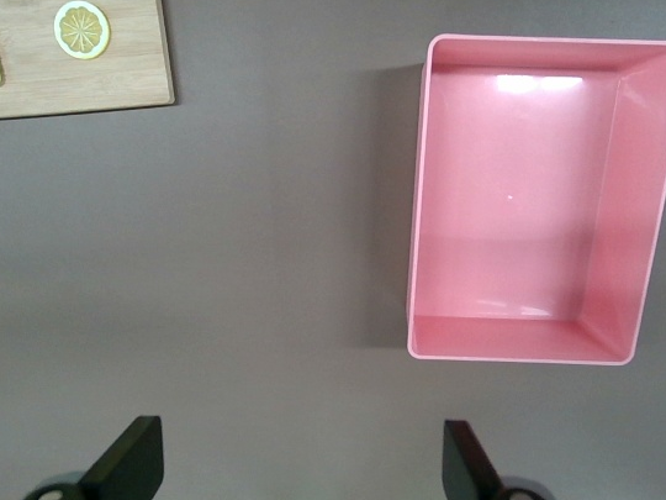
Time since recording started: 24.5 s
**Question:** Is the camera more than 1300 millimetres away from the spot at pixel 259,15?
**Answer:** Nope.

**Question:** What's the depth to the bin at 637,204? A rough figure will do. Say it as you would aloud.
**Answer:** Four hundred ninety-four millimetres.

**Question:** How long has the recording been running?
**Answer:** 24.5 seconds

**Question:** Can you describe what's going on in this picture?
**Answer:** A camera looks down on a plain grey surface with an empty pink bin on the right and part of a light wooden board in the top left corner. A round citrus slice lies on the board. Two dark gripper fingers poke in from the bottom edge.

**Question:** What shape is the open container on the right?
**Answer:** It is a rectangle with slightly rounded corners.

**Question:** Quick one: depth of the spot at pixel 398,442? A rough figure will do. Say it as you would aloud.
**Answer:** Six hundred forty-five millimetres.

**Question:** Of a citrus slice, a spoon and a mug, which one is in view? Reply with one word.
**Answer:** Slice

**Question:** Between the spot at pixel 585,1 and the spot at pixel 566,291, how much farther out is the latter? A rough figure will do. Say it as you would aloud.
**Answer:** Seventy-eight millimetres.

